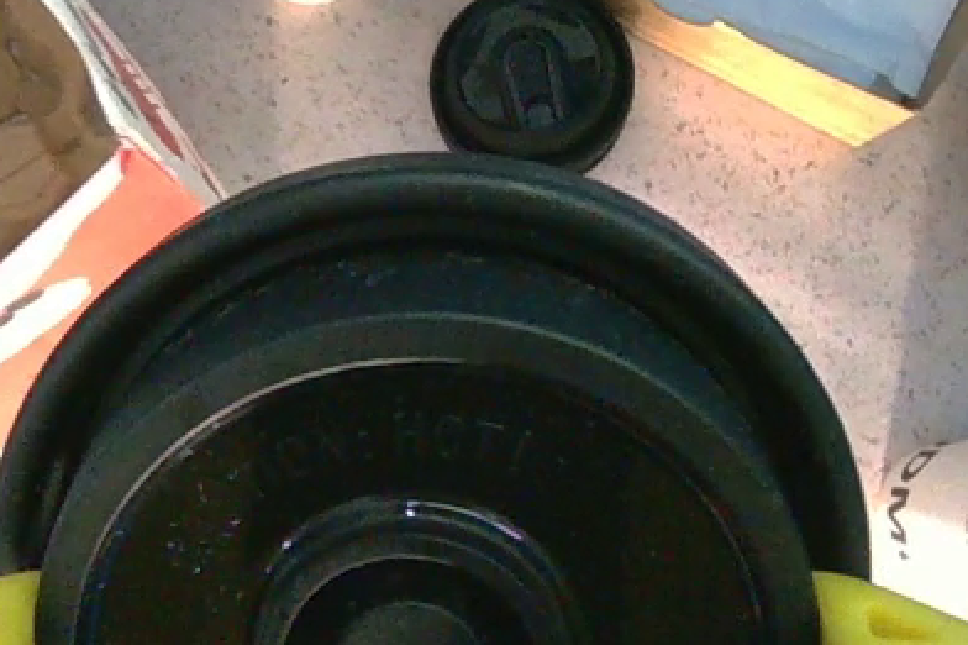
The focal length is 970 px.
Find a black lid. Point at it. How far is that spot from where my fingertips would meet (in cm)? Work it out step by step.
Where the fingertips would meet: pixel (435, 638), depth ≈ 9.3 cm
Black lid: pixel (534, 77), depth ≈ 41.0 cm
Forward = object depth − fingertip depth = 41.0 − 9.3 = 31.7 cm
Right of the fingertips ≈ 4.7 cm
Down from the fingertips ≈ -12.0 cm
Distance = √(forward² + right² + down²) = √(31.7² + 4.7² + (-12.0)²) = 34.2 cm
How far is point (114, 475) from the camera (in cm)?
7.6
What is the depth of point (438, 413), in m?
0.076
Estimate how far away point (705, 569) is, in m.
0.079
